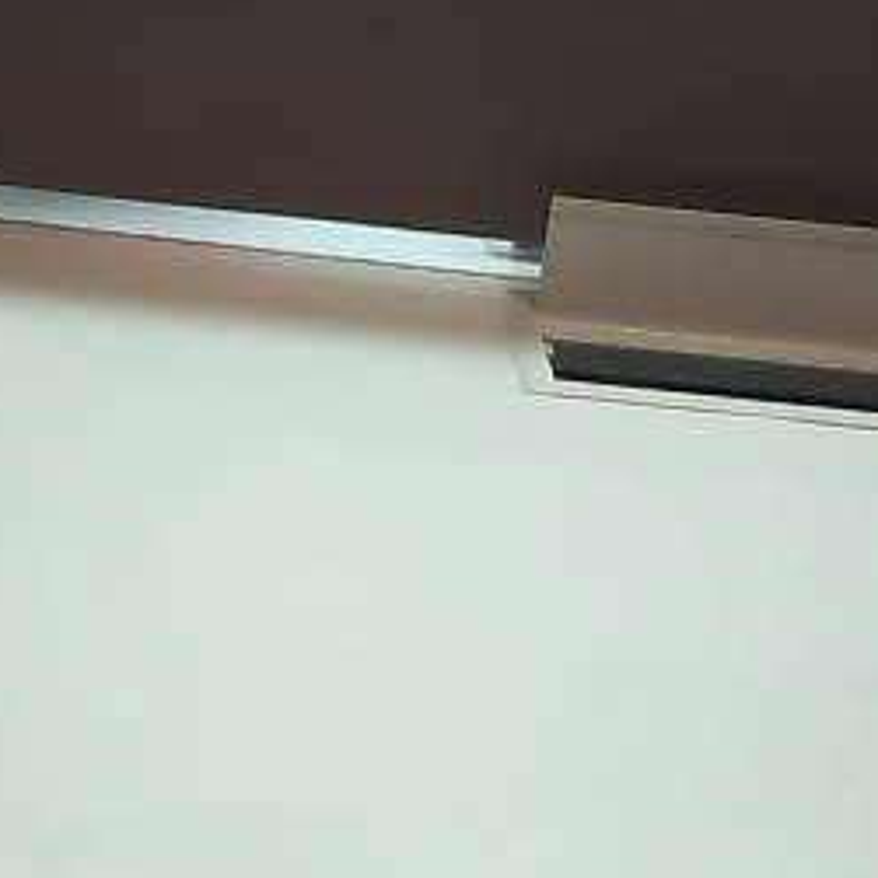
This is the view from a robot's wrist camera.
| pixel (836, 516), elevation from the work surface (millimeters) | 0 |
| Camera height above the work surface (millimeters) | 242 |
